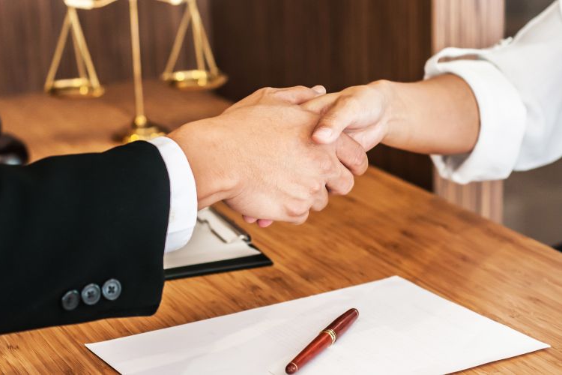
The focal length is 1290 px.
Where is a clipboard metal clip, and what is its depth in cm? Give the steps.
Location: (222, 226)
Endpoints: (197, 212), (249, 241)
Span in pixels = sqrt((249 - 197)**2 + (241 - 212)**2) = 60 px
Actual span ~ 7.5 cm
Depth = focal length * actual span / span in pixels = 1290 * 7.5 / 60 = 161.2 cm
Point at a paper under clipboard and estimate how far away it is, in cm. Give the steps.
Location: (213, 249)
Endpoints: (164, 259), (250, 242)
Span in pixels = sqrt((250 - 164)**2 + (259 - 242)**2) = 88 px
Actual span ~ 10.6 cm
Depth = focal length * actual span / span in pixels = 1290 * 10.6 / 88 = 155.4 cm
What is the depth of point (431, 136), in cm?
163.7
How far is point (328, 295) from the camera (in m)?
1.438
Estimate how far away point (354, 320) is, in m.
1.368
